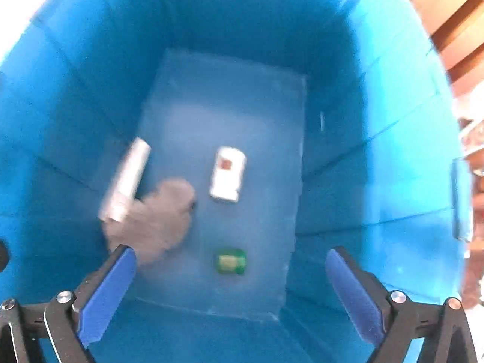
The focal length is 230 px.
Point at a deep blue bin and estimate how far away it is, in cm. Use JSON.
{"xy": [48, 104], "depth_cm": 17.8}
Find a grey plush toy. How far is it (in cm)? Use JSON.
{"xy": [161, 220], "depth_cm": 33.2}
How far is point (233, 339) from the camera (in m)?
0.272
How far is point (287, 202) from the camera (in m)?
0.409
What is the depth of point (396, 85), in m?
0.183
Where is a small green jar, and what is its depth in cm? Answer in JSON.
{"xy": [230, 261], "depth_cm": 34.4}
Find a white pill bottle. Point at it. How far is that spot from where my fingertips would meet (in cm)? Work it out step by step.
Where the fingertips would meet: at (233, 243), depth: about 12.9 cm
White pill bottle: at (227, 174), depth: about 37.2 cm
Ahead = object depth - fingertip depth = 37.2 - 12.9 = 24.3 cm
Right of the fingertips: about -0.8 cm
Down from the fingertips: about -4.4 cm
Distance = sqrt(ahead^2 + right^2 + down^2) = sqrt(24.3^2 + (-0.8)^2 + (-4.4)^2) = 24.7 cm
